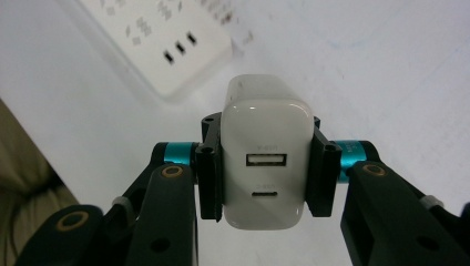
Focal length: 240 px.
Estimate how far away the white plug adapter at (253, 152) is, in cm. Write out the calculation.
Physical size ≈ 3.2 cm
Opposite edges: (223, 152), (308, 152)
Size in the image = 308 - 223 = 85 px
Distance from the camera = focal length * physical size / size in the image = 240 * 3.2 / 85 = 9.0 cm
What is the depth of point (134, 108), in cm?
25.1
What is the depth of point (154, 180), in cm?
7.1
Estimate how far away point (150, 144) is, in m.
0.245
